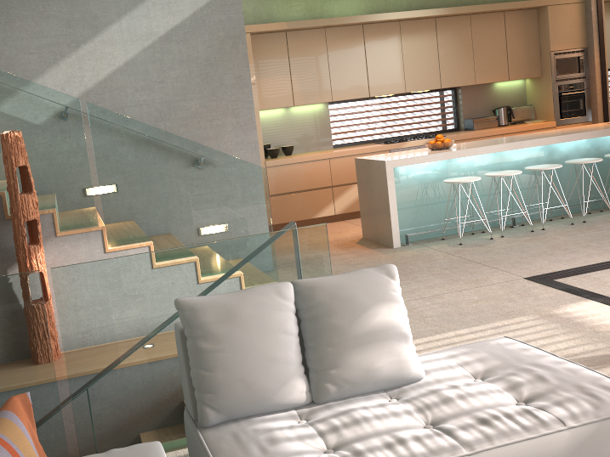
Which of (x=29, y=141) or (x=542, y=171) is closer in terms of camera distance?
(x=29, y=141)

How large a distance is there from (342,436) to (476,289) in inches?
134

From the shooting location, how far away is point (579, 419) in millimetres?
2673

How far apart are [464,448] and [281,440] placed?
0.63 meters

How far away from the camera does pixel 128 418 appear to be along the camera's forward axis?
3.54 meters

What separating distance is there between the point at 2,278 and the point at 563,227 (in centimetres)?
607

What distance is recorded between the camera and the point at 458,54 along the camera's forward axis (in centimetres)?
1019

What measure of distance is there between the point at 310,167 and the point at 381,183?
1.90m

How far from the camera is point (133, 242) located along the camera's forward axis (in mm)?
5544

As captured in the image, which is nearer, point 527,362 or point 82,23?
point 527,362

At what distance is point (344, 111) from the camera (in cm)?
1034

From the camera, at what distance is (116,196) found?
546 cm

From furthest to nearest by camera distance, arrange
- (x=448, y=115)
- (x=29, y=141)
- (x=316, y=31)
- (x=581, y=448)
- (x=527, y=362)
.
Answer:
(x=448, y=115), (x=316, y=31), (x=29, y=141), (x=527, y=362), (x=581, y=448)

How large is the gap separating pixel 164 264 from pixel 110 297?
0.29 m

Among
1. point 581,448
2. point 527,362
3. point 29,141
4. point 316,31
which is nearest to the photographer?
point 581,448

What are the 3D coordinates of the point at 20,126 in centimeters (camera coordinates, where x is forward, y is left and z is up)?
(519, 200, 72)

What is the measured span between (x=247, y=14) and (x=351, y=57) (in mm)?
1465

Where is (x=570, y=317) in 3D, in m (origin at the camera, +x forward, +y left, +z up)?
(5.01, -1.72, -0.57)

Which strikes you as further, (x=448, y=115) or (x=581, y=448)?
(x=448, y=115)

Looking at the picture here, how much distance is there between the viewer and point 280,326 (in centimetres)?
299

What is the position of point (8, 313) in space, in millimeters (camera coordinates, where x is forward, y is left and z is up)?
(3307, 1324, -381)

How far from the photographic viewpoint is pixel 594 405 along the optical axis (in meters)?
2.75

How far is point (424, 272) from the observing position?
6.60m
